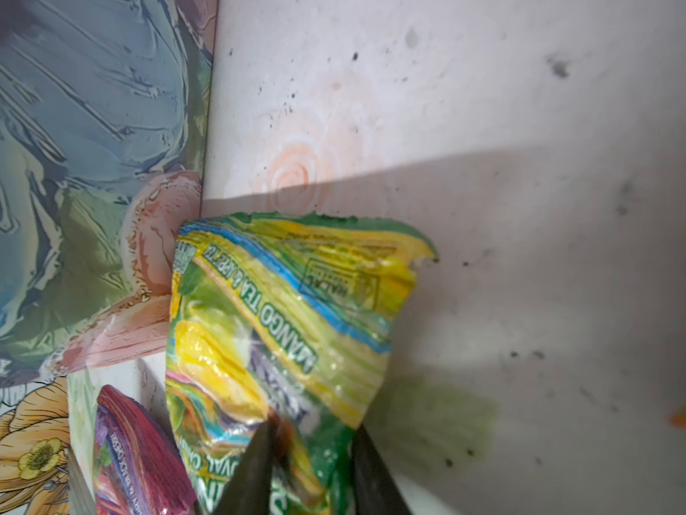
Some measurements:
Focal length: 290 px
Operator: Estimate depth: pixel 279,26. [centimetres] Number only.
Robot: 11.8
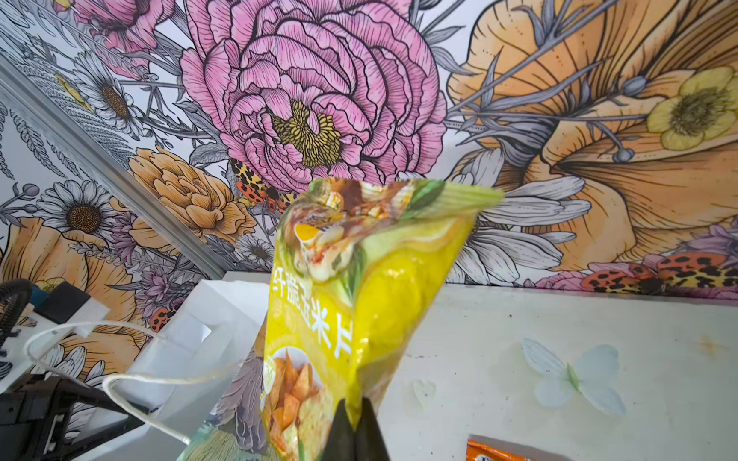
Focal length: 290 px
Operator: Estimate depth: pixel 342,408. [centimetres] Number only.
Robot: 8.1
